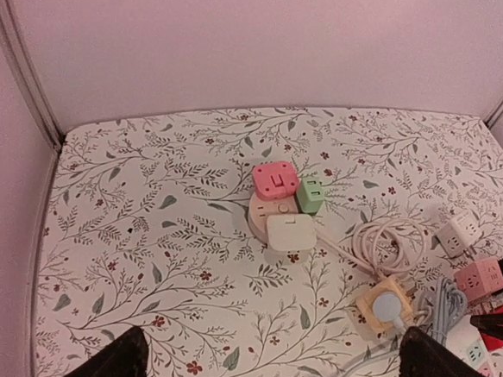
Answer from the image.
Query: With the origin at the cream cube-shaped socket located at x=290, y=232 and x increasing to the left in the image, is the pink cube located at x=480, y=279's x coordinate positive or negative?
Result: negative
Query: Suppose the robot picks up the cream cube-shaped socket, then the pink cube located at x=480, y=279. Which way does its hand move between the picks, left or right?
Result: right
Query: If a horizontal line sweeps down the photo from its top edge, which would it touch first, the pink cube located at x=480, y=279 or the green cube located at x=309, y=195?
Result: the green cube
